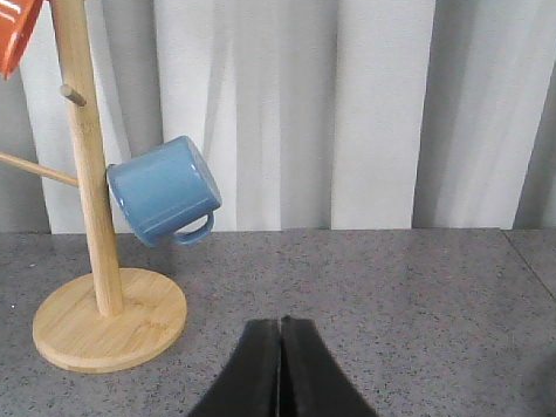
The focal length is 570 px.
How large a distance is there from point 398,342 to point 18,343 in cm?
32.9

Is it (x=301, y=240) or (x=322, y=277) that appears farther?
(x=301, y=240)

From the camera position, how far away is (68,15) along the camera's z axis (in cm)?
38.8

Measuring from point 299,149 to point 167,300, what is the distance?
0.220m

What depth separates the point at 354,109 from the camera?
1.976 ft

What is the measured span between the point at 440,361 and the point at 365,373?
6.7 cm

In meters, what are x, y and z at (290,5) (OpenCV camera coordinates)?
(0.012, -0.194, 0.557)

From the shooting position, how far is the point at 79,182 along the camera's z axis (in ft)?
1.501

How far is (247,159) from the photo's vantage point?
2.051 ft

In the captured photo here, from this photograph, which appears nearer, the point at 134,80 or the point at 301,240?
the point at 134,80

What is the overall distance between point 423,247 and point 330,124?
0.563 feet

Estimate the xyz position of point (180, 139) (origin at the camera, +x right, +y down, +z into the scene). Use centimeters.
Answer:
(-7.8, -5.5, 46.5)

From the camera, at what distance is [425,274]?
59.8 centimetres

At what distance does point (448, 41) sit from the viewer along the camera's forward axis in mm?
584

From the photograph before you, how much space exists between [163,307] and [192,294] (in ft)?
0.141

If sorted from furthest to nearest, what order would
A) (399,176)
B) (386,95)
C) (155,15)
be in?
1. (399,176)
2. (386,95)
3. (155,15)

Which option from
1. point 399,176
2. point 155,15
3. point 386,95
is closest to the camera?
point 155,15

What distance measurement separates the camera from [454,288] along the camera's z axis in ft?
1.899

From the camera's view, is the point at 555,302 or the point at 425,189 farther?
the point at 425,189

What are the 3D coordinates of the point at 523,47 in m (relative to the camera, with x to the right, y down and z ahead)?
(0.236, -0.154, 0.563)

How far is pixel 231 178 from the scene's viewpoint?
2.090ft

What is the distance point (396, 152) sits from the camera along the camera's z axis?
629 millimetres

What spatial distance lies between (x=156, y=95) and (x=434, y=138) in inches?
12.07
